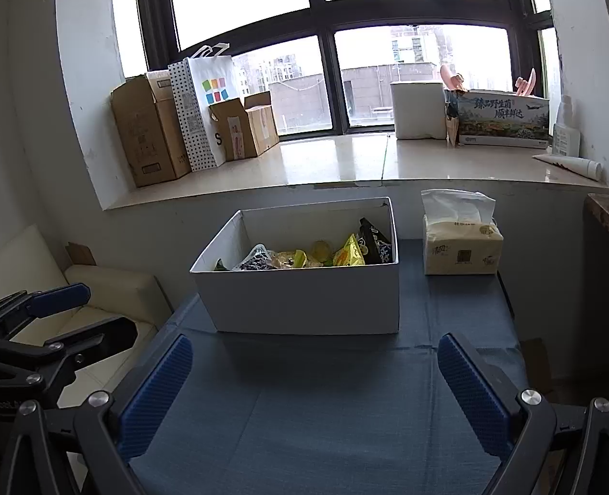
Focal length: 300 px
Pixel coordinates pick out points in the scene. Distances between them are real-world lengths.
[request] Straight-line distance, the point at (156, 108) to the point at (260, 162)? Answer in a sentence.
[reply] The direct distance between the point at (156, 108) and the point at (260, 162) works out to 39.9cm.
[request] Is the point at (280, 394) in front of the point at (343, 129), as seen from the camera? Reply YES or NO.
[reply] YES
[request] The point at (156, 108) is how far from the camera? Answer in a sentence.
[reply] The point at (156, 108) sits 79.1cm from the camera.
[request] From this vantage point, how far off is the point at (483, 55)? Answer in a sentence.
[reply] From where the picture was taken, the point at (483, 55) is about 75.1cm away.
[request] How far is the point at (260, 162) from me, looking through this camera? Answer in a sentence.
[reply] From the viewpoint of this photo, the point at (260, 162) is 86.0cm away.
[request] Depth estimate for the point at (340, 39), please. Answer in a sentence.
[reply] From the viewpoint of this photo, the point at (340, 39) is 88.2cm away.
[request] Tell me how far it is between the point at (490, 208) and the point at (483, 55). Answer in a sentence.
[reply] The distance of the point at (490, 208) from the point at (483, 55) is about 79.3cm.
